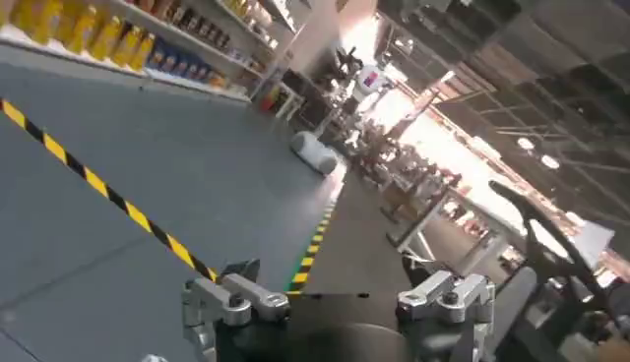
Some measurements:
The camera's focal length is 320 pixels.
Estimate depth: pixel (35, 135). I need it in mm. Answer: Approximately 1009 mm.
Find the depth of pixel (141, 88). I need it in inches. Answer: Approximately 76.5 in.
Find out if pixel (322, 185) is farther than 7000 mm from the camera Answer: No.
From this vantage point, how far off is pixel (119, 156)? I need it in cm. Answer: Approximately 121.9 cm.
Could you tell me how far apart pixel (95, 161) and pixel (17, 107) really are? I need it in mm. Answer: Approximately 296 mm.
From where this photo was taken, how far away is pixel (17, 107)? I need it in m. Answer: Approximately 1.059 m.
